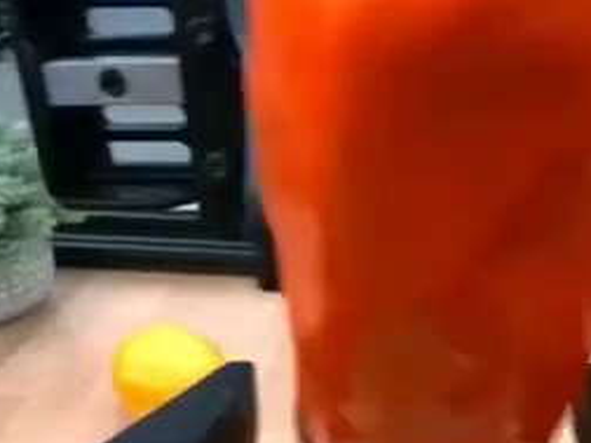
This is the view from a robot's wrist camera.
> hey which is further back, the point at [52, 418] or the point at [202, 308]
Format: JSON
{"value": "point at [202, 308]"}
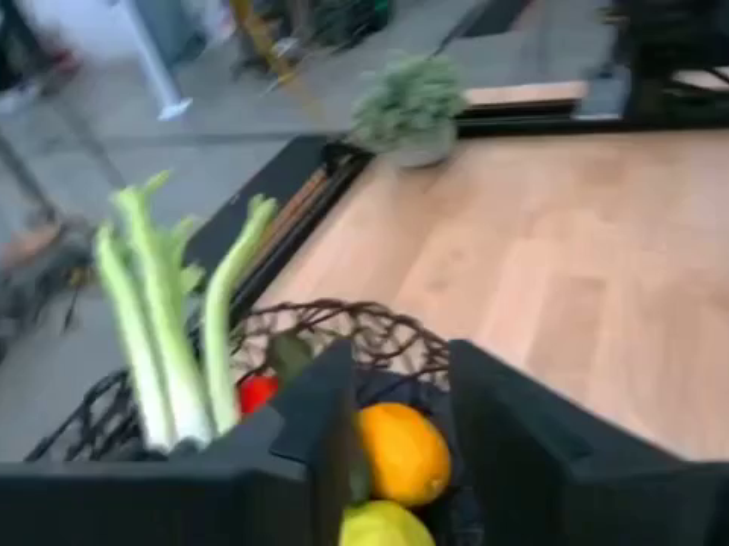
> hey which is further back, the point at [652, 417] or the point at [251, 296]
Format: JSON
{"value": "point at [251, 296]"}
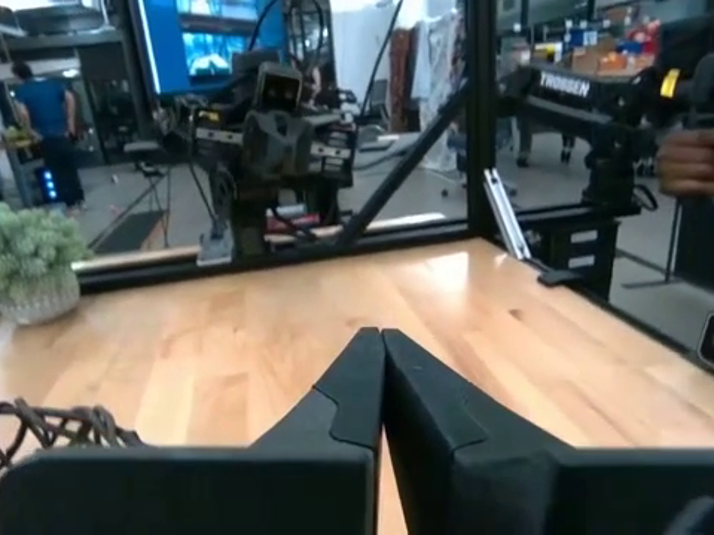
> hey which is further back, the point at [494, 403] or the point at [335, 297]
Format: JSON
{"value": "point at [335, 297]"}
